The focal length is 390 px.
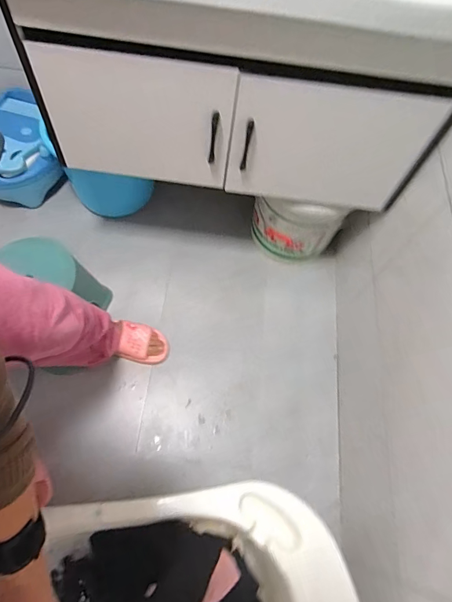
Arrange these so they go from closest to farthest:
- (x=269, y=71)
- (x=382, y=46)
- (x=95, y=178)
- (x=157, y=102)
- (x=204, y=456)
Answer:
1. (x=382, y=46)
2. (x=269, y=71)
3. (x=157, y=102)
4. (x=204, y=456)
5. (x=95, y=178)

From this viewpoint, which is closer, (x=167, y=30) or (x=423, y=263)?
(x=167, y=30)

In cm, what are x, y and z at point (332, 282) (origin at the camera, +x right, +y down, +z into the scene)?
(29.1, -5.6, 111.3)

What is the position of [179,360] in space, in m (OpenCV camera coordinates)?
(-0.139, 0.165, 1.116)

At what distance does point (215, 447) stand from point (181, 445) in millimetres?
90

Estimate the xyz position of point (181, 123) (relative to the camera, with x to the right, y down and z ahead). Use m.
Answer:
(-0.091, -0.352, 0.755)

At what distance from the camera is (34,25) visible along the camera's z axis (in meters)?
0.606

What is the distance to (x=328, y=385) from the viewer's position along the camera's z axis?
1.066m

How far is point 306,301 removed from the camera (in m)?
1.119

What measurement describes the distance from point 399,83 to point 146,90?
1.424ft

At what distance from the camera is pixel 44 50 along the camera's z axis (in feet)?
2.141

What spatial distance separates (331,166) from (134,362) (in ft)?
2.358

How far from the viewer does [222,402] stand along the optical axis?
1088 millimetres

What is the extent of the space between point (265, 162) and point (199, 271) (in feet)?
1.535

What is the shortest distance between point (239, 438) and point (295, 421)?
156 millimetres

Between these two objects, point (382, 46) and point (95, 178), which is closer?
point (382, 46)

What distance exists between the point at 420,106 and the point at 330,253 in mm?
529

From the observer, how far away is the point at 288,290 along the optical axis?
1144 mm

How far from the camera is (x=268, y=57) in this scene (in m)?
0.620

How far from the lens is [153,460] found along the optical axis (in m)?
1.023

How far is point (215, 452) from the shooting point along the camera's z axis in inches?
41.19

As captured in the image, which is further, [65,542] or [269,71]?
[65,542]

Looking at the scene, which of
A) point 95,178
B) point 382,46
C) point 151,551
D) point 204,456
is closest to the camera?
point 382,46
